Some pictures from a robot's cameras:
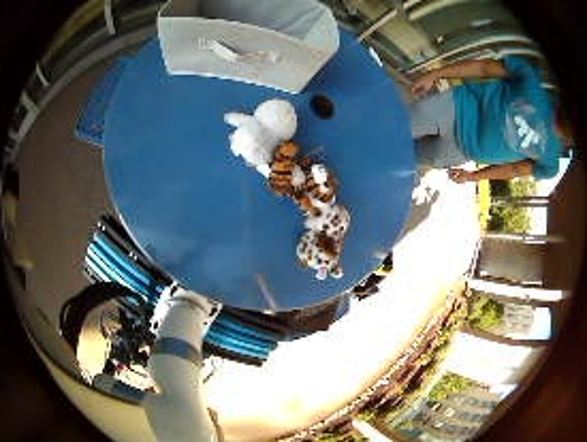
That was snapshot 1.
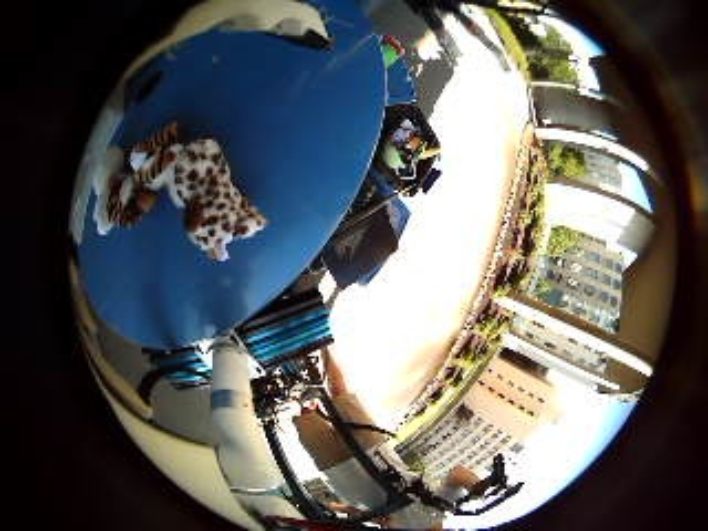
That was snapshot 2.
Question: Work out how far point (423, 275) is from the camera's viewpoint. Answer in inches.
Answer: Approx. 78.0 inches

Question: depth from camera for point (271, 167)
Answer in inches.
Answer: Approx. 9.0 inches

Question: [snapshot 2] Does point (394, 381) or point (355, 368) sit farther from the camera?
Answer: Point (394, 381)

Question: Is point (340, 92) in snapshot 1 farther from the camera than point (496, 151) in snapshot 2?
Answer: No

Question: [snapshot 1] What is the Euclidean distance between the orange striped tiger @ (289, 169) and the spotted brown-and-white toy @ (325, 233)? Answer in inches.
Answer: Approx. 5.8 inches

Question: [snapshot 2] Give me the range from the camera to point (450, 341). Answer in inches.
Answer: Approx. 124.5 inches

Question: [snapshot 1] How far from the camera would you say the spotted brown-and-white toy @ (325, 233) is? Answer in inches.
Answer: Approx. 12.8 inches

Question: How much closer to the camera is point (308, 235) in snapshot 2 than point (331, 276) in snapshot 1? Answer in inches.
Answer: 5.6 inches

